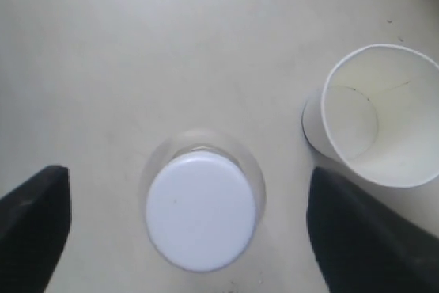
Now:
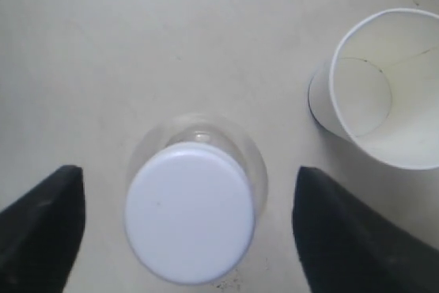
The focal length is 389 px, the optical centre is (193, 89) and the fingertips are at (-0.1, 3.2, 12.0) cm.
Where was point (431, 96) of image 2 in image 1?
[413, 123]
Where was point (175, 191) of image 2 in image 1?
[189, 191]
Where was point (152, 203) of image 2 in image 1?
[169, 201]
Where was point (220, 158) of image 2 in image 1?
[227, 164]
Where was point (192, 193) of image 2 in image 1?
[203, 194]
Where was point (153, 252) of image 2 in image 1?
[169, 242]
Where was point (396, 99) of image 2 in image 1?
[382, 125]
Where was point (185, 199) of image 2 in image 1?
[197, 198]
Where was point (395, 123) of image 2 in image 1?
[381, 147]
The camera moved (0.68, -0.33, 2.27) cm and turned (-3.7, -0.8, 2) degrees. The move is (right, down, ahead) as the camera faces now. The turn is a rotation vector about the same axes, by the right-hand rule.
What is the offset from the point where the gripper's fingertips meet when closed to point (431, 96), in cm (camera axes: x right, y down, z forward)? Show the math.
Same point in image 1: (413, 123)
Lens distortion: small
Corrected for the turn = (413, 123) rotated by (3.7, 0.8, -2) degrees = (420, 90)
Disparity in x = 420 − 431 = -11 px
Pixels from centre = 420 − 193 = 227 px
Depth = (focal length × move right − pixels from centre × move ahead) / disparity = (389 × 0.68 − 227 × 2.27) / (-11) = (264.52 − 515.29) / (-11) = -250.77 / (-11) = 22.8 cm
Right of the camera ≈ 13.8 cm
Down from the camera ≈ 0.4 cm
Offset = (right, down, depth) − fingertips = (13.8, 0.4, 22.8) − (-0.1, 3.2, 12.0) = (13.9, -2.8, 10.8) cm
Between the fingers? no
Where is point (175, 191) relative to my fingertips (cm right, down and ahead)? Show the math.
Same point in image 1: (189, 191)
Lens distortion: small
Corrected for the turn = (189, 191) rotated by (3.7, 0.8, -2) degrees = (198, 165)
Disparity in y = 165 − 191 = -26 px
Pixels from centre = 165 − 89 = 76 px
Depth = (focal length × move down − pixels from centre × move ahead) / disparity = (389 × (-0.33) − 76 × 2.27) / (-26) = (-128.37 − 172.52) / (-26) = -300.89 / (-26) = 11.6 cm
Right of the camera = (x − centre x) × depth / focal length = (175 − 193) × 11.6 / 389 = -0.5 cm
Down from the camera = (y − centre y) × depth / focal length = (191 − 89) × 11.6 / 389 = 3.0 cm
Offset = (right, down, depth) − fingertips = (-0.5, 3.0, 11.6) − (-0.1, 3.2, 12.0) = (-0.4, -0.2, -0.4) cm
Between the fingers? yes
